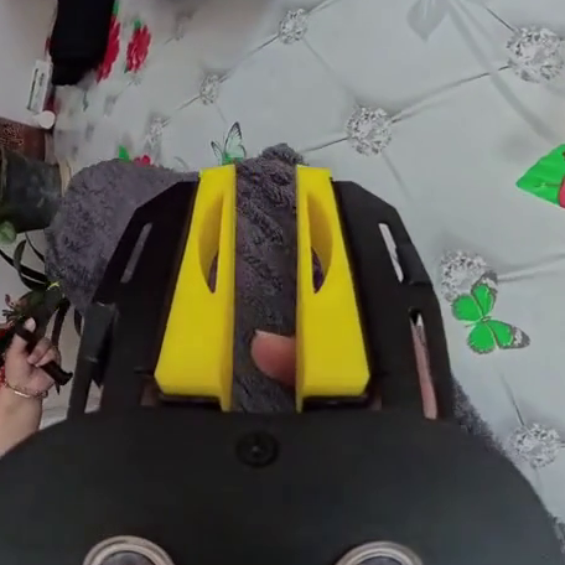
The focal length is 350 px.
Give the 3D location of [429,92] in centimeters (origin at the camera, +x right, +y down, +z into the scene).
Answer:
(8.6, -10.0, 16.5)

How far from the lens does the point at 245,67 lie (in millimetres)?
251

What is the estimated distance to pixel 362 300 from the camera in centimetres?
8.1

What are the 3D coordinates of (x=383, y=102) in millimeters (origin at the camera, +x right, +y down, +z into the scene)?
(64, -104, 185)

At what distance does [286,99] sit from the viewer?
0.758ft

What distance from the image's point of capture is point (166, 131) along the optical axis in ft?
1.128

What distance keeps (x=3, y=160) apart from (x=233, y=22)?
557 millimetres

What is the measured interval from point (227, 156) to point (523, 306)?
0.246 meters

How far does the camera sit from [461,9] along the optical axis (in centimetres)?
13.8

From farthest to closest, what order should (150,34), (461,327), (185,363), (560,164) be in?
(150,34) > (461,327) > (560,164) > (185,363)

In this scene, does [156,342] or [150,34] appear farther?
[150,34]

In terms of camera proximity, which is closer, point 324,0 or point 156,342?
point 156,342

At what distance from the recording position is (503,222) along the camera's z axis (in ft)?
0.516

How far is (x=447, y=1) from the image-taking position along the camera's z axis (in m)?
0.141

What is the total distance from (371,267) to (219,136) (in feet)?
0.817

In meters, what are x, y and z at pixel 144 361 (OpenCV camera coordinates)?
(-0.027, 0.017, 0.068)

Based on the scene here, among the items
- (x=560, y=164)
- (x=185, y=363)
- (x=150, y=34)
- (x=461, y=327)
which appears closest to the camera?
(x=185, y=363)

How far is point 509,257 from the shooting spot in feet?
0.521

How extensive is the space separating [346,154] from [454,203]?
76 millimetres

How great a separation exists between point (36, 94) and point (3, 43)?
0.176 m

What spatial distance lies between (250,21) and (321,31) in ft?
0.272

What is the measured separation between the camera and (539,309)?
15.3 cm

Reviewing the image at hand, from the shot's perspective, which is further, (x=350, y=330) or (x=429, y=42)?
(x=429, y=42)
